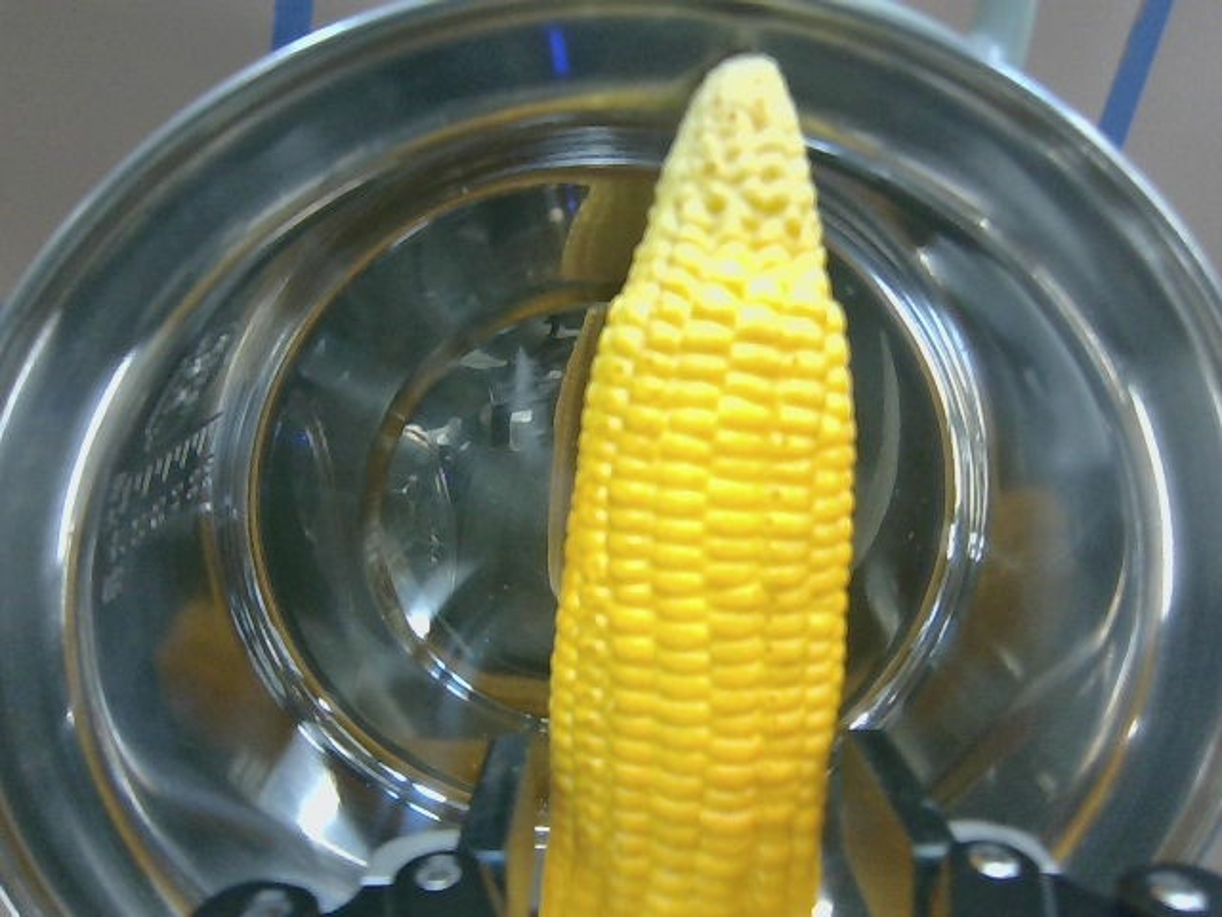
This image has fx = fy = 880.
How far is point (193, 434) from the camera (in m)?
0.183
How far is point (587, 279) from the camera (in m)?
0.212
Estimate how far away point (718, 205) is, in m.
0.123
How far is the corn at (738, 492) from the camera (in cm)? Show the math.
Real size ≈ 4.2 cm
Endpoints: (576, 481), (852, 500)
Size in pixels = √((852 − 576)² + (500 − 481)²) = 277 px
Distance = focal length × real size / size in pixels = 880 × 4.2 / 277 = 13.3 cm
